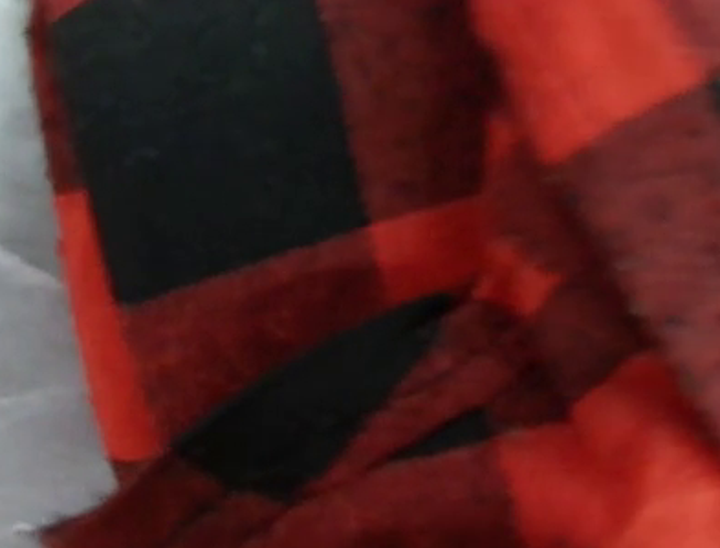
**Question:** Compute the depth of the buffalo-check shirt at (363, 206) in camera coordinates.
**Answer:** 11.2 centimetres

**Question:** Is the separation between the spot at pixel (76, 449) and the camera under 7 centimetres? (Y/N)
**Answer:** N

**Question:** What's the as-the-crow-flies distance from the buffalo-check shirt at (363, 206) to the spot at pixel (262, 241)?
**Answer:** 1.6 centimetres

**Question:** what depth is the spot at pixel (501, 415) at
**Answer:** 10.6 centimetres

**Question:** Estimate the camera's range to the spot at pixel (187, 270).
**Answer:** 10.7 centimetres

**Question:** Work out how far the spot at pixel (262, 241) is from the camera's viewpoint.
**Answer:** 10.9 centimetres

